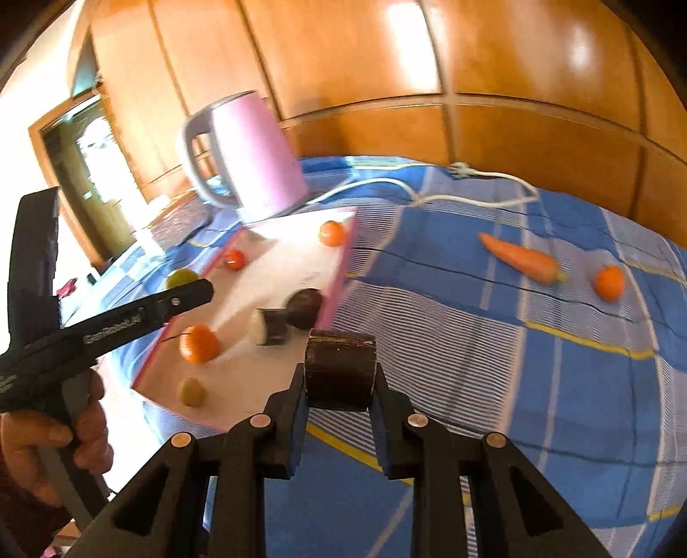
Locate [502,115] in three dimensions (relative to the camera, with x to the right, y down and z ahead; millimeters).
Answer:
(275, -309, 296)

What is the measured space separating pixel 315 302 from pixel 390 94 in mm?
421

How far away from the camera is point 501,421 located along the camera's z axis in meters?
0.143

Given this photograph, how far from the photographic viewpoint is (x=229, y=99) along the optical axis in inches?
11.93

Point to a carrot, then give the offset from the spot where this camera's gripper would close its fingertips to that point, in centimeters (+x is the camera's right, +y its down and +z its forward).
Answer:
(521, 259), offset (19.2, -7.9, 9.7)

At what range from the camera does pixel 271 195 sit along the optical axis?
16.37 inches

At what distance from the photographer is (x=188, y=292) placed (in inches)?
6.47

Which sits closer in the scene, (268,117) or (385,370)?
(385,370)

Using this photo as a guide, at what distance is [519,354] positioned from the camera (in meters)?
0.175

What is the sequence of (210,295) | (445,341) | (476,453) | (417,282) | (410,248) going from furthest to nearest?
(410,248) → (417,282) → (445,341) → (210,295) → (476,453)

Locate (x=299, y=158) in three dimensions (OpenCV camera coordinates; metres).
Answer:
(-0.092, -0.341, 0.569)

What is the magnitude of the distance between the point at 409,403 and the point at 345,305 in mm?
173

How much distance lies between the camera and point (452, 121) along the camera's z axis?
35.8 centimetres

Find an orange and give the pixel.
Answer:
[608,282]

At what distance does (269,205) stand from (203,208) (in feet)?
0.890

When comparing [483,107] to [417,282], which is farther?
[483,107]

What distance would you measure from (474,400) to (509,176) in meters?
0.364

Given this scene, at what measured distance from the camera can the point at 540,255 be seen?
21.2 cm

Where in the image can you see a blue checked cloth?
(515,365)

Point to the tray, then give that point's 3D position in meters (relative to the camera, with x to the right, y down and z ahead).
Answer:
[275,275], at (-0.078, -0.030, 0.321)

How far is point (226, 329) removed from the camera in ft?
0.887
